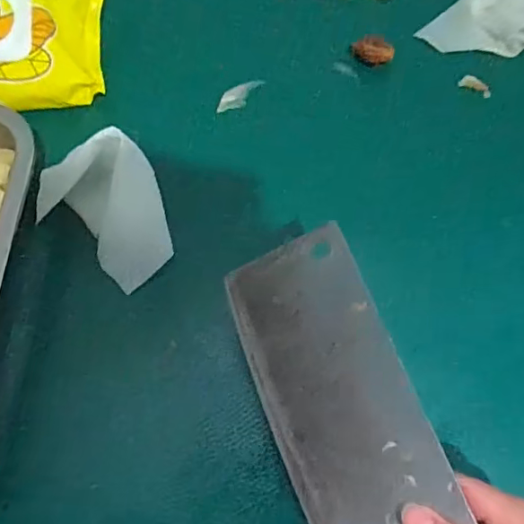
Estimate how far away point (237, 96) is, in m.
0.403
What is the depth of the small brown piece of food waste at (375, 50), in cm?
40.3
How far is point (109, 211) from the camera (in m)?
0.331
